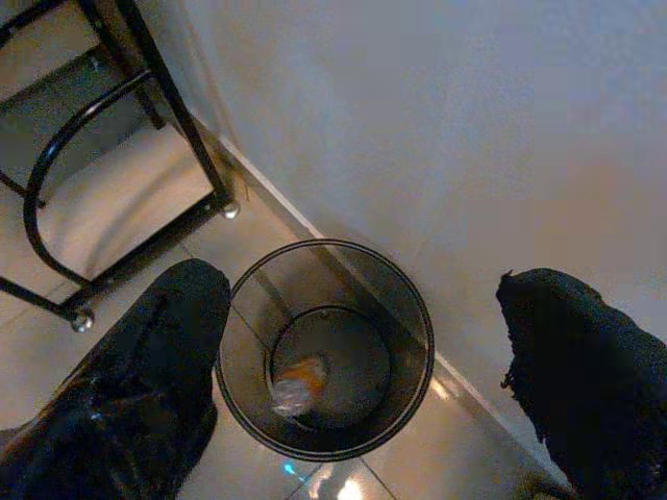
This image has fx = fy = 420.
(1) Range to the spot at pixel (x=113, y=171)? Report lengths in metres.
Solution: Looks like 0.933 m.
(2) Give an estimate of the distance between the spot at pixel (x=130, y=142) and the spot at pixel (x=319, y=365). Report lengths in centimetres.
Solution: Looks like 66.7 cm.
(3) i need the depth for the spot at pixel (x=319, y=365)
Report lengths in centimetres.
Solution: 72.1 cm.
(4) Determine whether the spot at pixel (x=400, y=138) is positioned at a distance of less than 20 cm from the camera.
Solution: No.
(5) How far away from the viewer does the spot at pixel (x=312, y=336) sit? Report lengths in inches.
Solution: About 30.0 in from the camera.
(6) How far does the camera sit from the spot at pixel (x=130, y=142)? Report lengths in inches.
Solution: I'd estimate 37.9 in.
